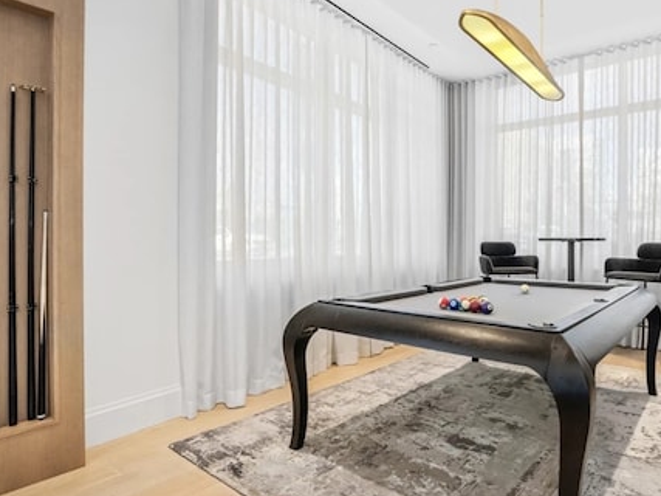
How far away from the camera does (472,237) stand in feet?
18.0

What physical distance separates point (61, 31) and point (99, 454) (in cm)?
206

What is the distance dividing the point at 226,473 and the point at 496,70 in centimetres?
494

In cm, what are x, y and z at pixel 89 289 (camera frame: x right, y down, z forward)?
(-126, 21, 255)

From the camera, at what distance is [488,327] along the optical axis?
170 centimetres

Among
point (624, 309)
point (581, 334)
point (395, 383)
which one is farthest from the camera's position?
point (395, 383)

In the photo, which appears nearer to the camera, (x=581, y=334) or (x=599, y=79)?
(x=581, y=334)

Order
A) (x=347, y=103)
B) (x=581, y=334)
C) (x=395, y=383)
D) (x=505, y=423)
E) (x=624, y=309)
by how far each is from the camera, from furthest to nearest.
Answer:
(x=347, y=103)
(x=395, y=383)
(x=505, y=423)
(x=624, y=309)
(x=581, y=334)

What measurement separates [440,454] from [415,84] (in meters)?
4.02

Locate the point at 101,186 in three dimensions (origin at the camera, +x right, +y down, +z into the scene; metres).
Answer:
(-1.23, -0.34, 2.57)

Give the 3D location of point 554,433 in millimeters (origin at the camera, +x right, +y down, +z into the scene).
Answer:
(1216, 994, 2454)

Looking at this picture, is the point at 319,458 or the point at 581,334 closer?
the point at 581,334

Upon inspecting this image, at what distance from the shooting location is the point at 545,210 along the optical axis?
4877mm

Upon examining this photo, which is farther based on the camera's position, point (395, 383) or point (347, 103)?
point (347, 103)

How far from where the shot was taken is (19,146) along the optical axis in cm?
223

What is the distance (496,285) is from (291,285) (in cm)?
153

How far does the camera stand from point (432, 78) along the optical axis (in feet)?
17.7

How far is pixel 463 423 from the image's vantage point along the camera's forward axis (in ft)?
8.61

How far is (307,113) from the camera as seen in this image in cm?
366

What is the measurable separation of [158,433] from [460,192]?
14.0 feet

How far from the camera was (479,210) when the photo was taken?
5440 millimetres

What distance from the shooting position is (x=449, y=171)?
5694mm

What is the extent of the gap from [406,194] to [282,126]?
181cm
